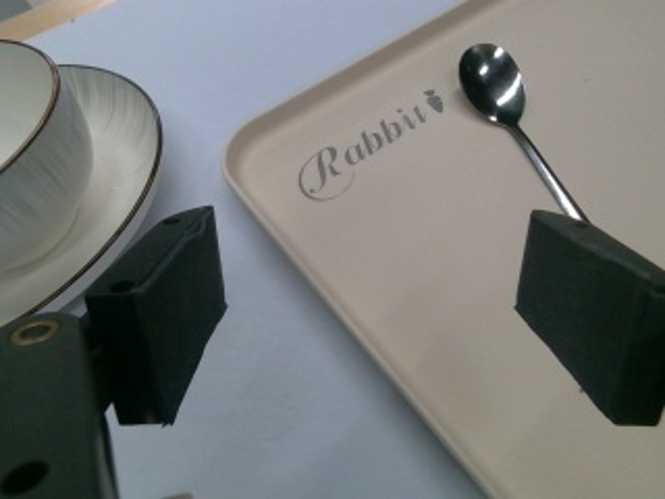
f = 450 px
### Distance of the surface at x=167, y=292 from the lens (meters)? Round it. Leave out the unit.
0.08

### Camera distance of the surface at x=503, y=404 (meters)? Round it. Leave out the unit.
0.16

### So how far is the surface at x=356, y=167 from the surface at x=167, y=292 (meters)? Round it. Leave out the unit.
0.17

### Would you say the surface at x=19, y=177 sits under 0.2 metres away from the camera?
yep

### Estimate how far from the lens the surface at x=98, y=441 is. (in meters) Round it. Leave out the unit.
0.05

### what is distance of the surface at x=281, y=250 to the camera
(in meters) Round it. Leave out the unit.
0.21

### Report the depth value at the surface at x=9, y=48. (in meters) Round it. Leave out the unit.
0.20

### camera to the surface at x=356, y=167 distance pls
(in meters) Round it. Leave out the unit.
0.23

